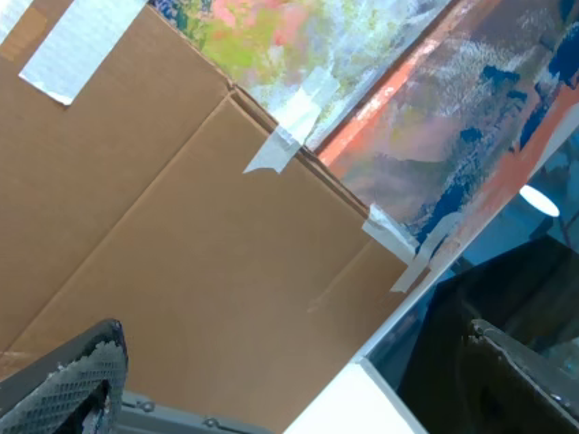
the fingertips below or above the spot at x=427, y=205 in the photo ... below
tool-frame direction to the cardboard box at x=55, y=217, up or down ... down
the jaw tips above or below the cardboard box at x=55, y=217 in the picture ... below
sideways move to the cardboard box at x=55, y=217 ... 9.7 inches left
